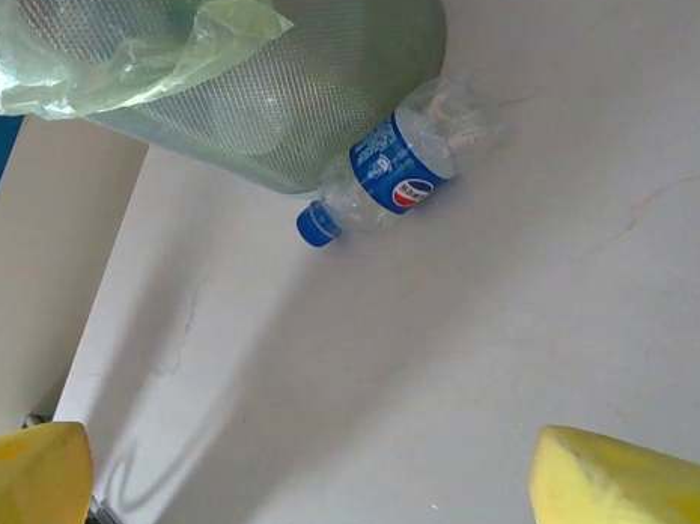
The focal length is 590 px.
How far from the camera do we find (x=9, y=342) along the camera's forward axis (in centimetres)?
67.7

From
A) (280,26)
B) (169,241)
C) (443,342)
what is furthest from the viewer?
(169,241)

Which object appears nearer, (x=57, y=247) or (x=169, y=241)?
(x=169, y=241)

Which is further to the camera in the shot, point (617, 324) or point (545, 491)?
point (617, 324)

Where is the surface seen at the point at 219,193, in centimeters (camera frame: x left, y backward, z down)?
(12.9, -57.0, -6.7)

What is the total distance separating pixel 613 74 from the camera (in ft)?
1.141

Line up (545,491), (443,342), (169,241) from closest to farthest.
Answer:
(545,491) → (443,342) → (169,241)

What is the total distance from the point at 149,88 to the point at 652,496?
293 millimetres

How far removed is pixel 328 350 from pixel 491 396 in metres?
0.129

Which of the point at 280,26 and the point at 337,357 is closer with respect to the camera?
the point at 280,26

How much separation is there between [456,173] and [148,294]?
37.1 centimetres

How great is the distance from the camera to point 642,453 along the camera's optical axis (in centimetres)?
8.5

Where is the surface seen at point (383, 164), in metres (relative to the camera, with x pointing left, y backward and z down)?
(-0.020, -0.370, -0.061)

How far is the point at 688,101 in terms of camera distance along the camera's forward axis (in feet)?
1.044

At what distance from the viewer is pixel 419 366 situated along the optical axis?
1.244 ft

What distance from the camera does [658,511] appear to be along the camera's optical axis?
7.0cm

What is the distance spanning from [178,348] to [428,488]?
0.288m

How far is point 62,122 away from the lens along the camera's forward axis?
665mm

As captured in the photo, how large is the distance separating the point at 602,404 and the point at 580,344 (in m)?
0.032

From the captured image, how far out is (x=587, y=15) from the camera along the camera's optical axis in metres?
0.368

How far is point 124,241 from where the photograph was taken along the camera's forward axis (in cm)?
67.0

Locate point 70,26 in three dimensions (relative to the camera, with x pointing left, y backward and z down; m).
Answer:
(0.127, -0.254, -0.107)

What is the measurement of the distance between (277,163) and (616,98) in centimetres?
21.6
